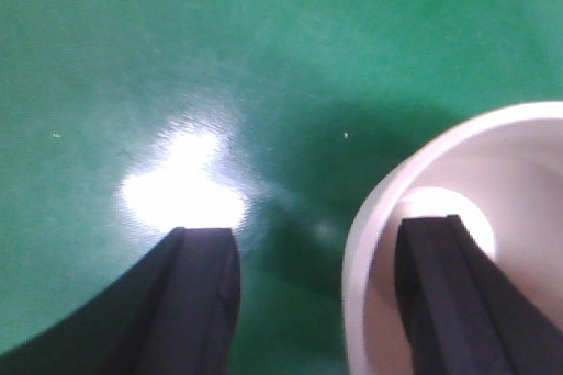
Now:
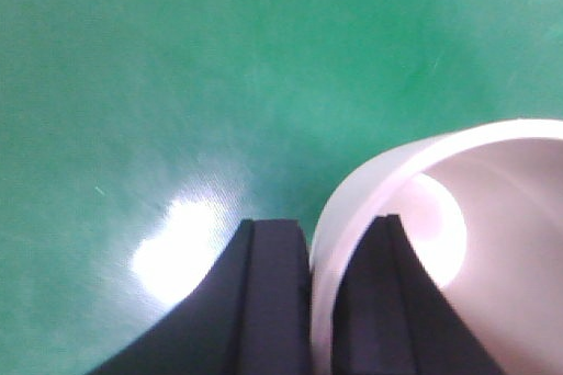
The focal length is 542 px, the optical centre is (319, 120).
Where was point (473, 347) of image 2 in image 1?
on the gripper
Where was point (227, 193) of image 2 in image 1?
[214, 135]
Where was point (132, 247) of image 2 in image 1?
[99, 200]
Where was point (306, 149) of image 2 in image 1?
[308, 82]
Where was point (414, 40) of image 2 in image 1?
out of view
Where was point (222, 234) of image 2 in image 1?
[207, 185]
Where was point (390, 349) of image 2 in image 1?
on the gripper
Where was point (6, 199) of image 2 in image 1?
out of view
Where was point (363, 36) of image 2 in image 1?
out of view
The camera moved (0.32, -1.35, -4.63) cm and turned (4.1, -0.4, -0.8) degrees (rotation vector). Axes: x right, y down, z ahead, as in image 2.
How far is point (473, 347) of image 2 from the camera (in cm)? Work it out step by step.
In image 1: it moves with the camera, so can't triangulate
Estimated depth ~ 7.1 cm
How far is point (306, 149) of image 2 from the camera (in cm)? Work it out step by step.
In image 1: (308, 82)
Lens distortion: small
Without the rotation = (308, 82) rotated by (-4.1, 0.4, 0.8) degrees = (312, 121)
Parallax in y = 121 - 149 = -28 px
Pixels from centre = 121 - 120 = 1 px
Depth = (focal length * move down - pixels from centre * move ahead) / parallax = (542 * (-1.35) - 1 * (-4.63)) / (-28) = (-731.7 - (-4.63)) / (-28) = -727.07 / (-28) = 26.0 cm
